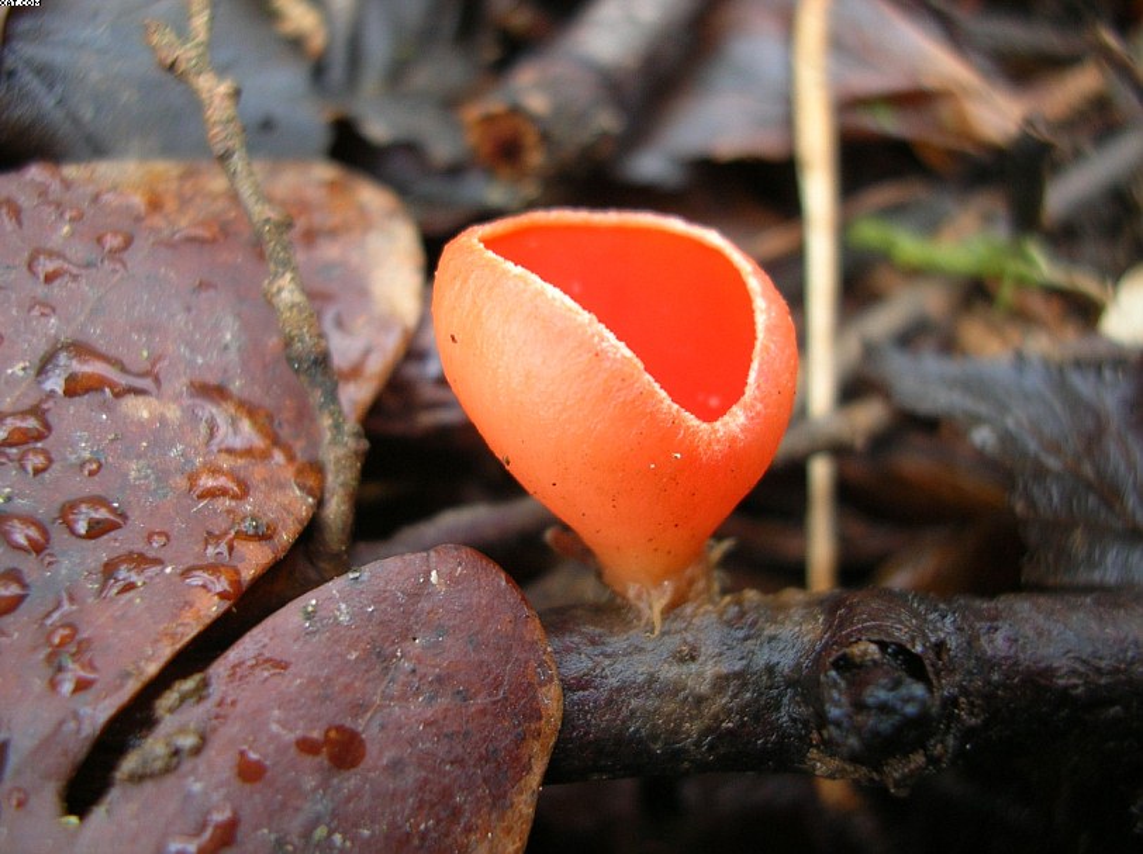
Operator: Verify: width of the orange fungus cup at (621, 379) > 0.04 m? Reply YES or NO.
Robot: NO
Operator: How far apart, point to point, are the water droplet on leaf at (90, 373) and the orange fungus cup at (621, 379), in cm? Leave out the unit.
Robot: 3.8
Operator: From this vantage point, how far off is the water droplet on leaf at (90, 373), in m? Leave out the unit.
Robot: 0.096
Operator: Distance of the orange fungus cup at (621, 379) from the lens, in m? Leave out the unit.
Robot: 0.088
